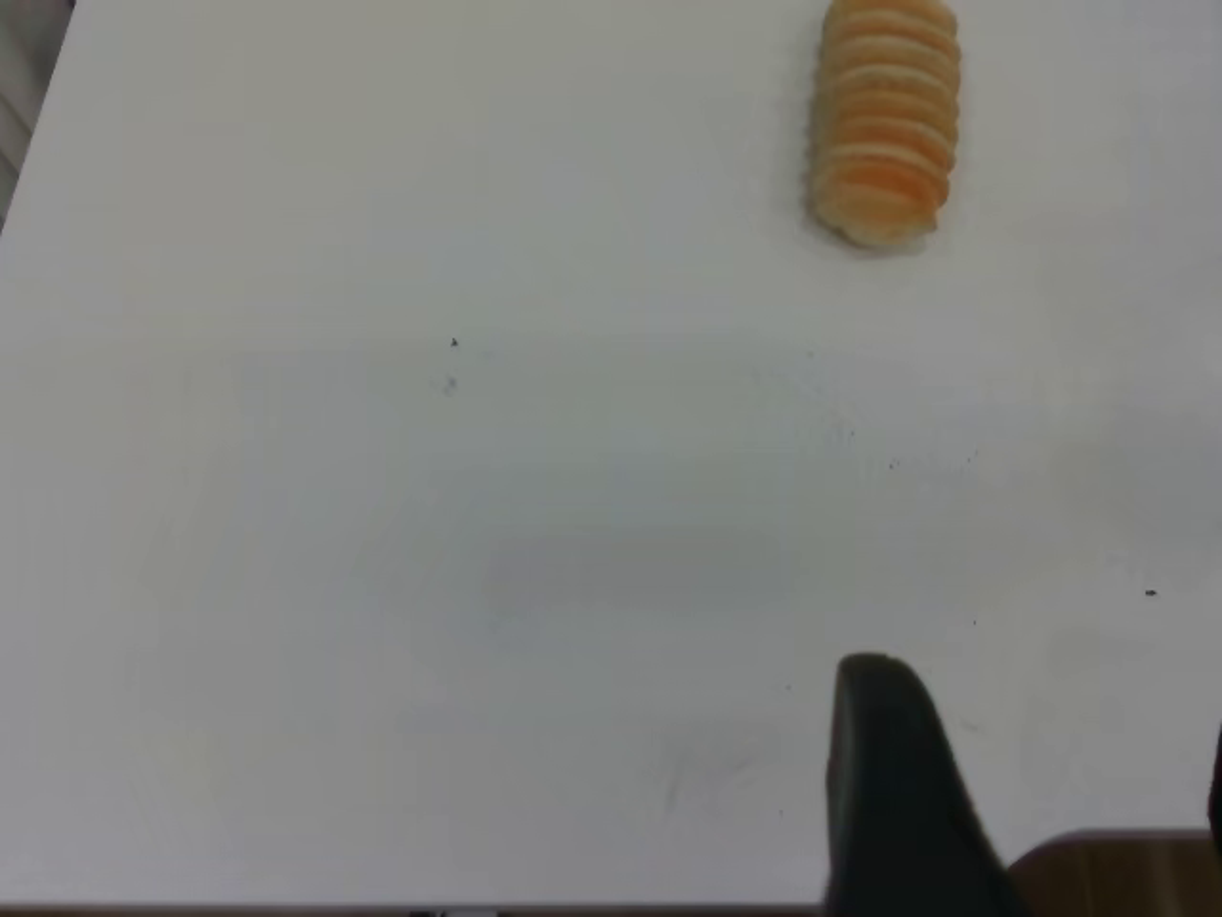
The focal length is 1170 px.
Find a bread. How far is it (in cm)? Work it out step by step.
Location: (886, 121)
Edges: (811, 122), (958, 126)
Size in the image = sqrt((958 - 811)**2 + (126 - 122)**2) = 147 px
True size ~ 6.5 cm
Depth = focal length * true size / size in the image = 1170 * 6.5 / 147 = 51.7 cm
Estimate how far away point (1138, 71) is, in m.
0.578
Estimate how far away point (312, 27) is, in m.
0.602
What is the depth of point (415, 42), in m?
0.597
